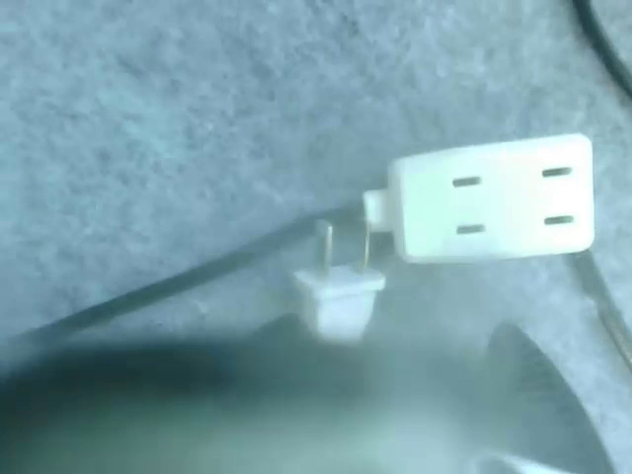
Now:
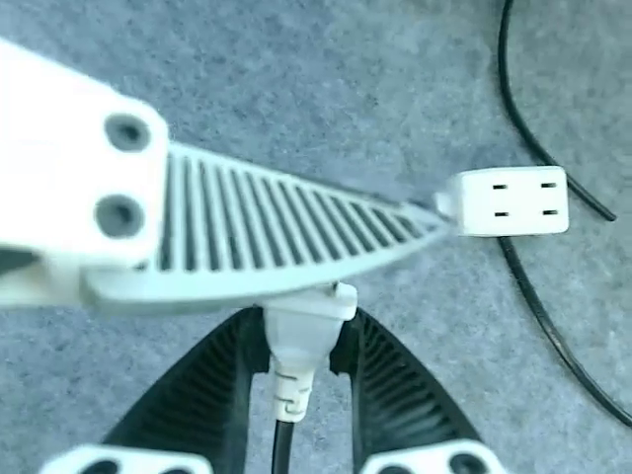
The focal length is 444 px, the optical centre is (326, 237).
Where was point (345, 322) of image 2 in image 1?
moved
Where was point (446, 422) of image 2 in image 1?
on the gripper
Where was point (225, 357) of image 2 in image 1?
on the gripper
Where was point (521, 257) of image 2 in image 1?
[602, 264]
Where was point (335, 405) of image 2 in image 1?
out of view
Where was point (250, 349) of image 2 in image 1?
on the gripper
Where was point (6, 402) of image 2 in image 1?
out of view
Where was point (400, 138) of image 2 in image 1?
[401, 88]
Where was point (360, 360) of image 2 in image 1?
on the gripper
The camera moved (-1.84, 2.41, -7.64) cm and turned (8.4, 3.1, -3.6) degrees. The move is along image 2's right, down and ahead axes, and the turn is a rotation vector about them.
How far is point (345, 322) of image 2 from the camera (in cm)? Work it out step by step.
Match in image 1: it moved, so can't triangulate
Depth ~ 11.4 cm
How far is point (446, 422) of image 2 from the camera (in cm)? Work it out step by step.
Match in image 1: it moves with the camera, so can't triangulate
Depth ~ 8.6 cm
